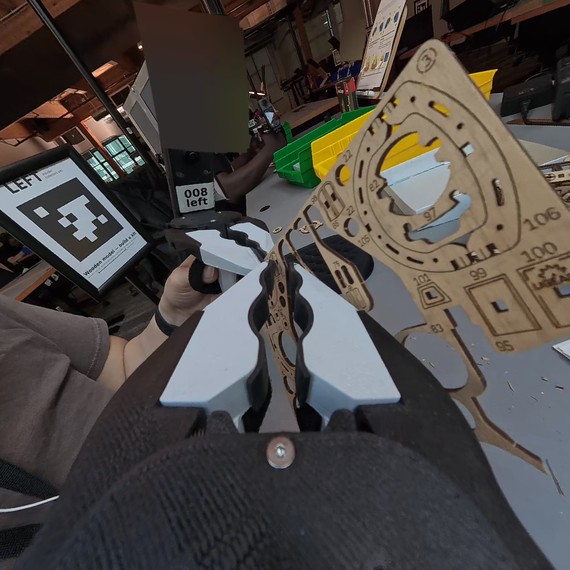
Work out how much farther the point at [321, 224] lies from the camera than the point at [537, 449] does. [centimeters]
33.3 cm
What depth would a depth sensor at the camera report for the point at [381, 209], in centimeters?
8.9 cm
distance camera the point at [235, 290]
[centimeters]
10.7 cm
Work out how far the point at [28, 309] is from the camera's viewpoint. [centimeters]
29.3 cm
Of the point at [264, 277] and the point at [381, 298], which one is farther from the camera?
The point at [381, 298]
Can you measure the point at [381, 209] to the point at [321, 224], in centimeters?
40.3 cm
